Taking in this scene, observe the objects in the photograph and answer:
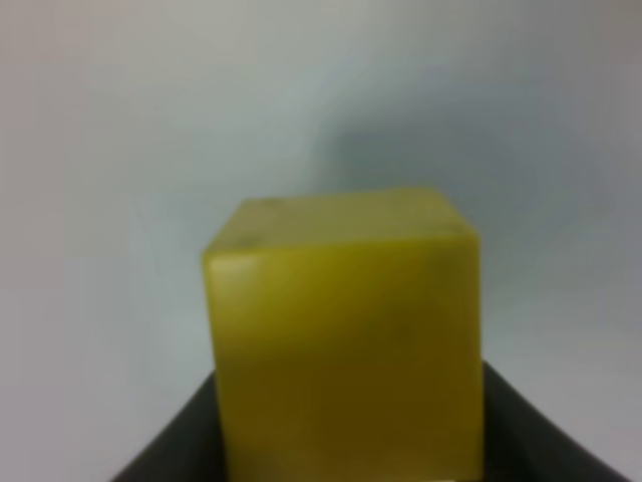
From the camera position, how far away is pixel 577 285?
7.40 inches

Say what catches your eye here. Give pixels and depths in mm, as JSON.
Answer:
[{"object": "yellow block", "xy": [341, 341], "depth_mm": 87}]

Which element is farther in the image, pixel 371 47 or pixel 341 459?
pixel 371 47

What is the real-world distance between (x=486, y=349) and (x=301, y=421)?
0.392 feet

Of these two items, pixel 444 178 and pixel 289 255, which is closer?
pixel 289 255

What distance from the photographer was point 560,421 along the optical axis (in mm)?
104

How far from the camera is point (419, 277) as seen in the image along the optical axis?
0.280 feet

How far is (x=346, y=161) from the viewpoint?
18.7 cm

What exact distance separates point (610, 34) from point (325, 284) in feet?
0.441

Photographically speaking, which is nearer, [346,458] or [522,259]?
[346,458]

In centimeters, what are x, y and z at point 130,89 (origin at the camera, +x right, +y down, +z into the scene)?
(-5.9, -4.7, 18.9)

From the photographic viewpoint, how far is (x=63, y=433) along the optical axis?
215 millimetres

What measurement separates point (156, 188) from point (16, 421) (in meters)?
0.099

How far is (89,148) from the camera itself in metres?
0.194

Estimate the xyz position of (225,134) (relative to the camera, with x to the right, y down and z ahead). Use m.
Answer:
(-0.030, -0.033, 0.189)

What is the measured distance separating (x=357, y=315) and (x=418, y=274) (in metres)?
0.010

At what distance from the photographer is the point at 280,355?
0.087 metres

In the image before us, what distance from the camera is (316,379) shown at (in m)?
0.088
